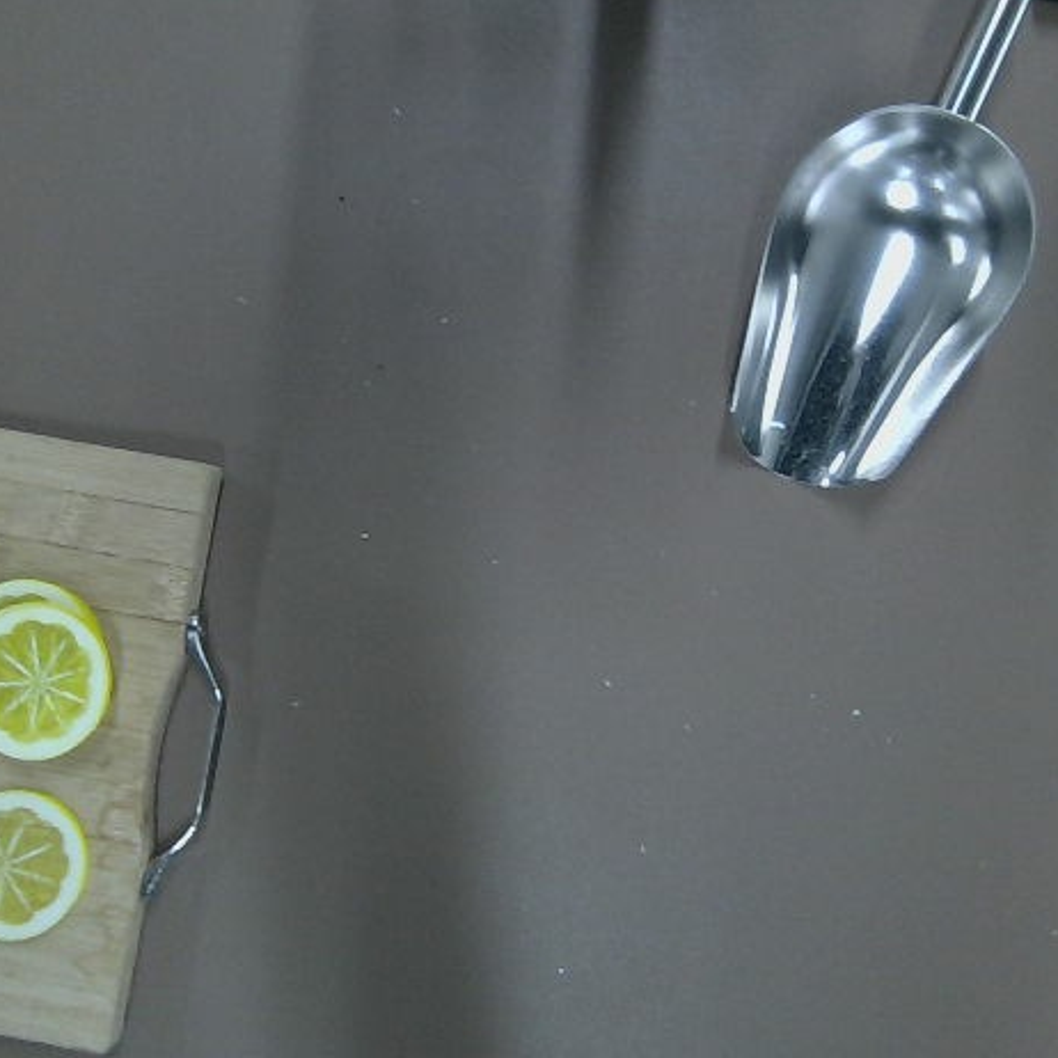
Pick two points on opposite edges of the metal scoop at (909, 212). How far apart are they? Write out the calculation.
Actual size ≈ 17.8 cm
Opposite edges: (828, 487), (962, 39)
Size in the image = √((962 - 828)² + (487 - 39)²) = 468 px
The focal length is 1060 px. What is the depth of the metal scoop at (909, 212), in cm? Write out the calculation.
Distance from the camera = focal length · actual size / size in the image = 1060 · 17.8 / 468 = 40.3 cm
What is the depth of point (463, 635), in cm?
44.0
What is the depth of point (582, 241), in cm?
44.5
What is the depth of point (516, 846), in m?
0.437
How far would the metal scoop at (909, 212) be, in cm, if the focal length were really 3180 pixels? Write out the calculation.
Distance from the camera = focal length · actual size / size in the image = 3180 · 17.8 / 468 = 120.9 cm
